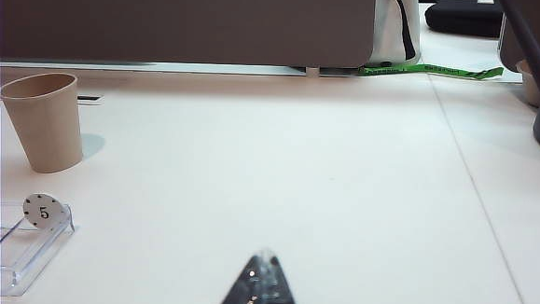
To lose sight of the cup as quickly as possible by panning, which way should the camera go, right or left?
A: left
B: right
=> B: right
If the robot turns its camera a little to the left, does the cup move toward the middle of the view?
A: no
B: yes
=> B: yes
